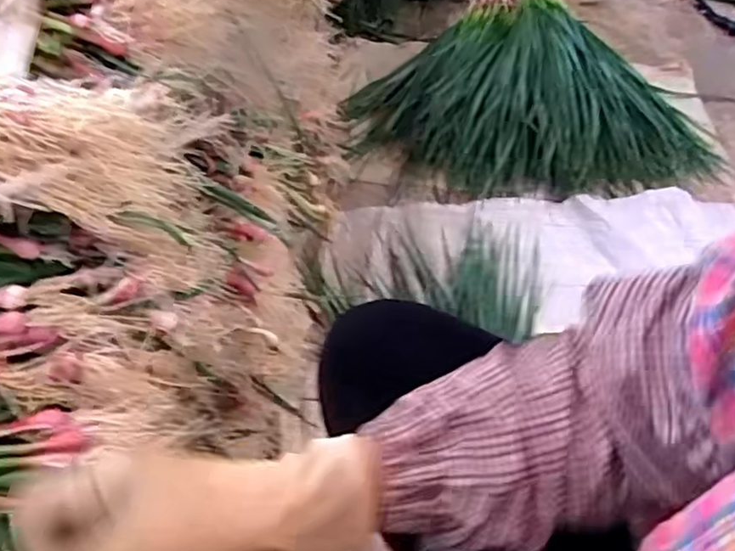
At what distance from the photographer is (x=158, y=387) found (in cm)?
47.1

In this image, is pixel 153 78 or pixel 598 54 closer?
pixel 153 78

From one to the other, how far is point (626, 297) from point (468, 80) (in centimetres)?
105.0

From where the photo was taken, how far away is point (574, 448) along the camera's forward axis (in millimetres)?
383

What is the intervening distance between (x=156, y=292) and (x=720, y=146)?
4.268 ft

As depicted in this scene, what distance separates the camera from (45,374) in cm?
43.5

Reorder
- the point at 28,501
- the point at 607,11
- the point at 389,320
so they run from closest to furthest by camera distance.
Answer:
the point at 28,501
the point at 389,320
the point at 607,11

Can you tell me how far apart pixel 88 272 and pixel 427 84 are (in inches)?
41.01

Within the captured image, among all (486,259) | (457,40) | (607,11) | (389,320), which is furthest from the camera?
(607,11)

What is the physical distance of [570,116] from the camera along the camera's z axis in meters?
1.271

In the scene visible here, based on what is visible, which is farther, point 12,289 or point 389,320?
point 389,320

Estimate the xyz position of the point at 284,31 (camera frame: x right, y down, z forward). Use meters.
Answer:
(-0.097, -0.285, 0.769)

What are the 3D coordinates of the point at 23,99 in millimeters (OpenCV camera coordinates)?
(-201, -103, 397)

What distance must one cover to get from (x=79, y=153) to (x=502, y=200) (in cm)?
93.1

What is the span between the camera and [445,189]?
1267 millimetres

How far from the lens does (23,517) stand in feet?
1.085

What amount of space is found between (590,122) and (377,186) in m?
0.440

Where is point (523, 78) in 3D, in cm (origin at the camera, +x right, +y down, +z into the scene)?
(32.0, -40.3, 131.5)

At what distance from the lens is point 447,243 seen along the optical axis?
1178 millimetres

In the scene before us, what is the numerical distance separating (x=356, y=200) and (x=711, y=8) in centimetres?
125.3

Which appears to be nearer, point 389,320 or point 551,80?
point 389,320

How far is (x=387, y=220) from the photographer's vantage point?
47.51 inches

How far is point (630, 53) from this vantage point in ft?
5.342
